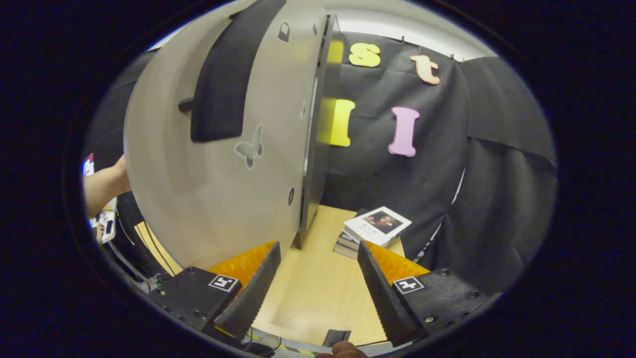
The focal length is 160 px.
**How far is pixel column 447, row 184 to the wooden table at pixel column 318, row 288, in centimetres?**
88.4 cm

**Estimate how far from the lens the wooden table at pixel column 318, row 288 is. I need it in centimetres.**
35.9 cm

**In this image, is pixel column 447, row 184 over 30 cm away from the camera?**
Yes

**Depth estimate for pixel column 343, row 274, please. I need it in centimetres.**
41.3 cm

**What's the distance to pixel column 441, row 258 from the camera position, in centimetres?**
64.1 cm

**please estimate depth for pixel column 403, row 210
I need it in centimetres.**
83.5 cm

**Report the depth value at pixel column 342, row 162. I need it in centimetres.**
83.9 cm

